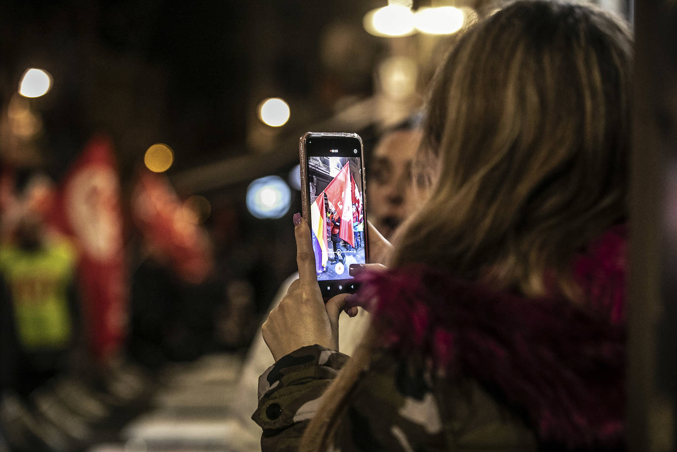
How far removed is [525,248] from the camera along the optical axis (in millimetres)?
985

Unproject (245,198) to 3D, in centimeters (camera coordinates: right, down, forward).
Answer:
(-342, -103, 2616)

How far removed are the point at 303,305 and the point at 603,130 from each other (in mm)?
588

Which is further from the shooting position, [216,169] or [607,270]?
[216,169]

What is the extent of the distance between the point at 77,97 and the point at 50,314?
4.76 m

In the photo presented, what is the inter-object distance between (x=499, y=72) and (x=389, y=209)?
1.61 metres

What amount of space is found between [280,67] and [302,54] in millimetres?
771

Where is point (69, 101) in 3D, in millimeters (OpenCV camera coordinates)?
(-4207, -1944, 11086)

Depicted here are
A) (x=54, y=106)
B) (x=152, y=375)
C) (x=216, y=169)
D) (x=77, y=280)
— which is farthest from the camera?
(x=216, y=169)

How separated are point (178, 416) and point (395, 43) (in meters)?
5.92

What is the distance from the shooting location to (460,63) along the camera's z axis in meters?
1.08

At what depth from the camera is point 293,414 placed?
117cm

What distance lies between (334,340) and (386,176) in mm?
1484

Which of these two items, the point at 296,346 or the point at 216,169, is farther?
the point at 216,169

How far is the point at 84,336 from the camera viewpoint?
9.59 meters

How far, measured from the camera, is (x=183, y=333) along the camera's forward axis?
15453 millimetres

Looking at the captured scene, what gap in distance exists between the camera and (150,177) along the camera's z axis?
14.8m

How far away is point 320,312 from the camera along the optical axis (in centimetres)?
126

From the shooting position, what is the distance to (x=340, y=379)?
0.99 metres

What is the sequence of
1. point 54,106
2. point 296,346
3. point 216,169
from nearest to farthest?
point 296,346, point 54,106, point 216,169

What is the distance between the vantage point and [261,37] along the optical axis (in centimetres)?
2145

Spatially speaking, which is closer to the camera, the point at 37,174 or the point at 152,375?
the point at 37,174

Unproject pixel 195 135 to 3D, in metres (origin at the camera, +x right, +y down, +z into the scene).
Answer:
(-5.15, -3.24, 25.55)
